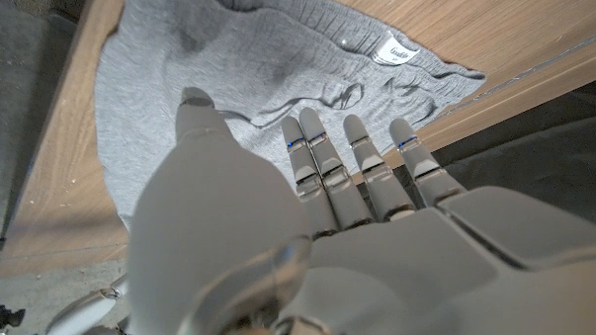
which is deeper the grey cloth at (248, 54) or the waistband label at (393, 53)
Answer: waistband label
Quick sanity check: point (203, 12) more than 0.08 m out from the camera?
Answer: yes
